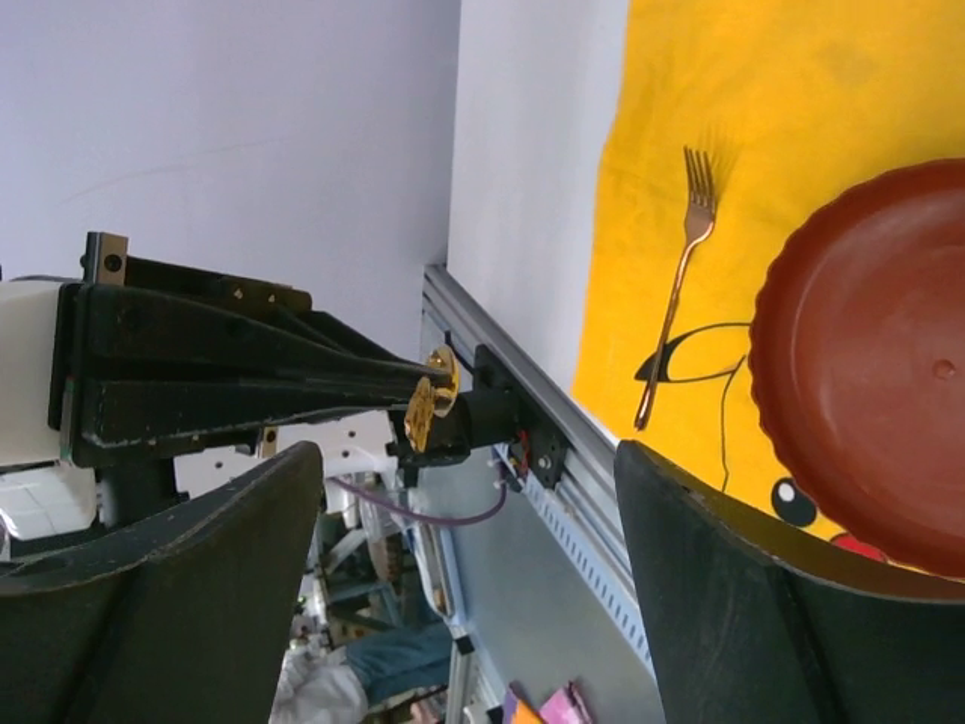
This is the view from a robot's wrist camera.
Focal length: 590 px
the plate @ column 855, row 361 sideways distance from gripper: 18.8 cm right
the fork left-right offset from the fingertips: 14.0 cm right
axial distance tip to the plate: 10.6 cm
gripper advance to level with the fork: 23.3 cm
